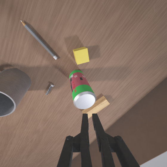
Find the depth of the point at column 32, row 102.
about 0.296 m
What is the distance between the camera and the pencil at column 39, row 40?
about 0.196 m
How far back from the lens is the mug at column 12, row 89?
about 0.171 m
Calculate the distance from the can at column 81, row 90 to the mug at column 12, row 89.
about 0.154 m
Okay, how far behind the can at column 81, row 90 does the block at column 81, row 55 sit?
about 0.048 m
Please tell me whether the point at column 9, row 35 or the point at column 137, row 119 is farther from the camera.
the point at column 137, row 119
